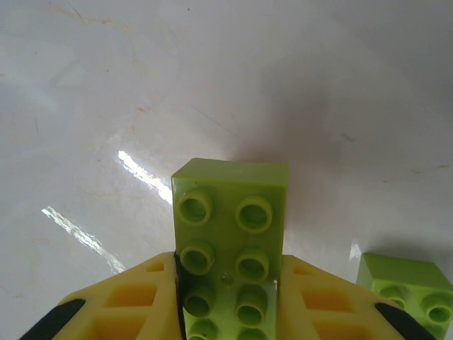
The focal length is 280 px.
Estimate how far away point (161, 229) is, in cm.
15.3
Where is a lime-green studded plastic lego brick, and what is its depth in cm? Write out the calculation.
Pixel: (230, 203)
Opposite edges: (176, 249), (282, 249)
Size in the image = 282 - 176 = 106 px
True size ≈ 3.0 cm
Distance from the camera = focal length · true size / size in the image = 280 · 3.0 / 106 = 7.9 cm
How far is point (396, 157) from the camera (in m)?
0.117
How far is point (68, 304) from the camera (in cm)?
6.2
